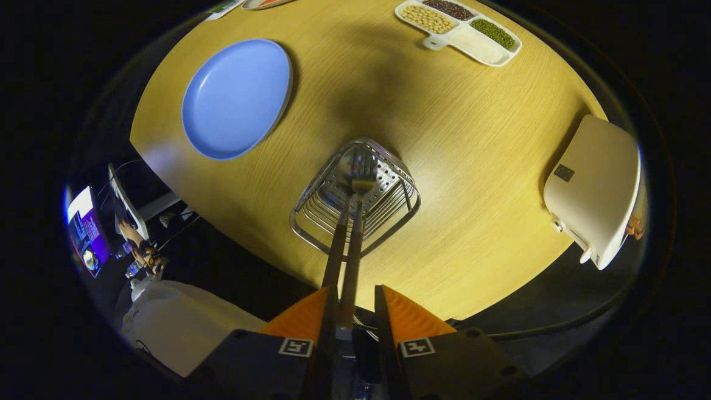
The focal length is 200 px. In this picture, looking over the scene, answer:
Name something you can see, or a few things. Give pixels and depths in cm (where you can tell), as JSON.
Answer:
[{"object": "fork", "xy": [366, 181], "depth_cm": 22.0}, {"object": "blue plate", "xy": [237, 97], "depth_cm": 20.4}, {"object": "lit screen", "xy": [87, 231]}, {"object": "cream box-shaped appliance", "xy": [596, 189]}, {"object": "spoon", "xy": [348, 165], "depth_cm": 23.2}, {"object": "wire cutlery holder", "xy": [392, 224]}]

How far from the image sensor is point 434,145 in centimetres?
20.7

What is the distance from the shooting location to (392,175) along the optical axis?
0.226 m

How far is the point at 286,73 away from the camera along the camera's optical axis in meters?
0.185

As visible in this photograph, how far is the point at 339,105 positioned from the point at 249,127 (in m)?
0.124

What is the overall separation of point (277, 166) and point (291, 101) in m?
0.098

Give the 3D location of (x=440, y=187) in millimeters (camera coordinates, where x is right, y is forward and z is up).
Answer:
(102, 225, 19)

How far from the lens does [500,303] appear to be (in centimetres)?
29.7

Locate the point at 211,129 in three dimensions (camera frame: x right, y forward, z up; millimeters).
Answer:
(-219, 228, 127)

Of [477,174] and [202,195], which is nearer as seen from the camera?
[477,174]

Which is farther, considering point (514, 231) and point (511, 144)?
point (514, 231)

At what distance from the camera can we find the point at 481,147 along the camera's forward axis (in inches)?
7.76

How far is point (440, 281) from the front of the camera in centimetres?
28.7

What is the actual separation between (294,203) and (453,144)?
0.218 metres

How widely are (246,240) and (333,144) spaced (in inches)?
9.85

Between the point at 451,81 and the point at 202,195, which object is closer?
the point at 451,81

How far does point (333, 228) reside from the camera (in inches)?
10.77

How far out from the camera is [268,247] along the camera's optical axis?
31.3 centimetres
